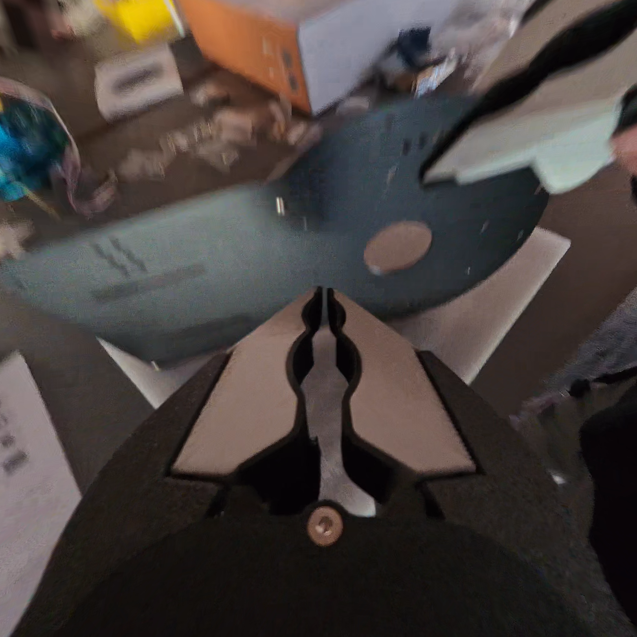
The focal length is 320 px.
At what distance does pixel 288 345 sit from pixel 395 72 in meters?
0.414

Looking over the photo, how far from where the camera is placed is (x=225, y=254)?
16.6cm

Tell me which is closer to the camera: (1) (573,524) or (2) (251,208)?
(1) (573,524)

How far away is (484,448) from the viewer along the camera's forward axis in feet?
0.218

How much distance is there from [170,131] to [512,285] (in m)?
0.450

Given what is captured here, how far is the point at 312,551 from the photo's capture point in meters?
0.049

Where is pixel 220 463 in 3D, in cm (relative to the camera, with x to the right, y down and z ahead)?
(-2.0, 3.0, 6.5)

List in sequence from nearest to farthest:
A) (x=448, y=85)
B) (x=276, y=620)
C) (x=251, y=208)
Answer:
1. (x=276, y=620)
2. (x=251, y=208)
3. (x=448, y=85)

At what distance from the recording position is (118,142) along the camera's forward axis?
43.5cm

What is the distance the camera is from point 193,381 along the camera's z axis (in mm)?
86

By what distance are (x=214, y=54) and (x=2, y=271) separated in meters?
0.493

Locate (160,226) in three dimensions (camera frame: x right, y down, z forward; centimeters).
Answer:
(-7.1, -4.2, 14.7)

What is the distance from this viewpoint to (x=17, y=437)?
260 mm

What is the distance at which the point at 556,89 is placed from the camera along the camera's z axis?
10.7cm

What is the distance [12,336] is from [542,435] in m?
0.765

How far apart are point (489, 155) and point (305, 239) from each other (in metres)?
0.088

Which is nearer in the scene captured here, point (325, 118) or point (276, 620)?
point (276, 620)

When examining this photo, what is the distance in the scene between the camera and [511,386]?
21.2 centimetres

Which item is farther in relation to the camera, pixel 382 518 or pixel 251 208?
pixel 251 208

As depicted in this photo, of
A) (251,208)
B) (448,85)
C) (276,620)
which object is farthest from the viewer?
(448,85)

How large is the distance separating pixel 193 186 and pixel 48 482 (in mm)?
303

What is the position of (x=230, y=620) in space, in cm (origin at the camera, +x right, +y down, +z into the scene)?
(-1.2, 4.0, 4.2)

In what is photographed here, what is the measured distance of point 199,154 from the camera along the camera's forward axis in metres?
0.389
